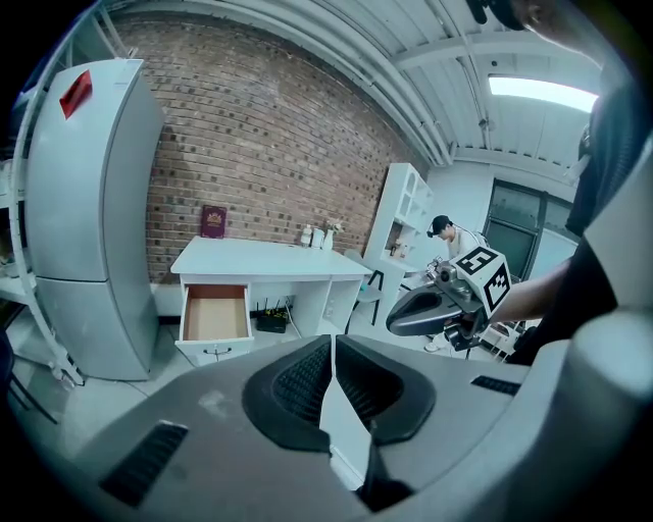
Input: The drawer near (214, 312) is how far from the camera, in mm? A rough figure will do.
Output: Depth: 639mm.
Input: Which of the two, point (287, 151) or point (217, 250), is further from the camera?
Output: Farther: point (287, 151)
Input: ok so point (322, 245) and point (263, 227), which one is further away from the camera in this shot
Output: Point (322, 245), by depth.
